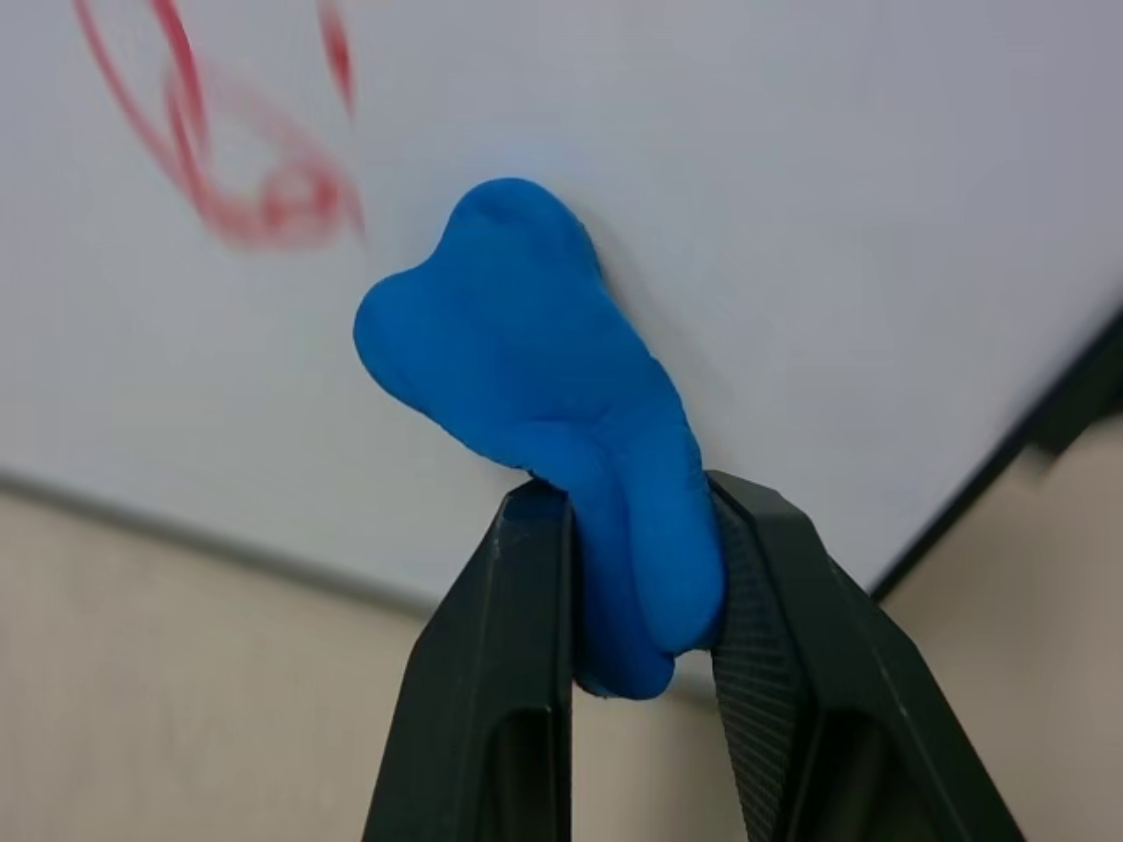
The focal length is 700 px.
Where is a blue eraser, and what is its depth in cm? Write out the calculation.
Position in the image: (500, 337)
Edge pixels: (438, 244), (707, 637)
Size in pixels = sqrt((707 - 438)^2 + (637 - 244)^2) = 476 px
Real size ≈ 6.6 cm
Distance = focal length * real size / size in pixels = 700 * 6.6 / 476 = 9.7 cm
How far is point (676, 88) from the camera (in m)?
0.10
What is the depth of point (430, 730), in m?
0.06
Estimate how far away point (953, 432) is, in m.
0.12
